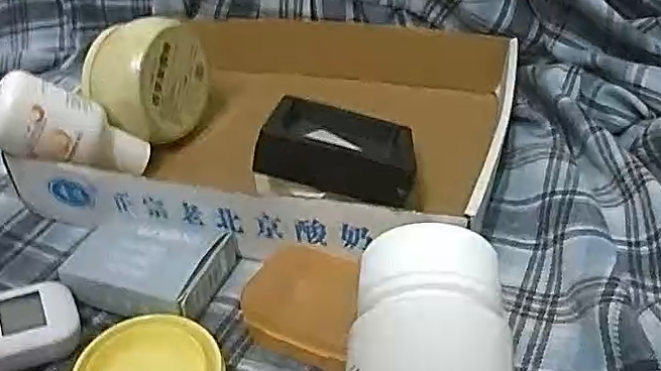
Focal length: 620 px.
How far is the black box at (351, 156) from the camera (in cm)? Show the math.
True size ≈ 7.0 cm
Edges: (259, 131), (416, 174)
Size in pixels = √((416 − 259)² + (174 − 131)²) = 163 px
Depth = focal length × true size ÷ size in pixels = 620 × 7.0 ÷ 163 = 26.6 cm
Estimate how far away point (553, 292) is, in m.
0.253
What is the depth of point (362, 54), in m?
0.388
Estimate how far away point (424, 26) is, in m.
0.381
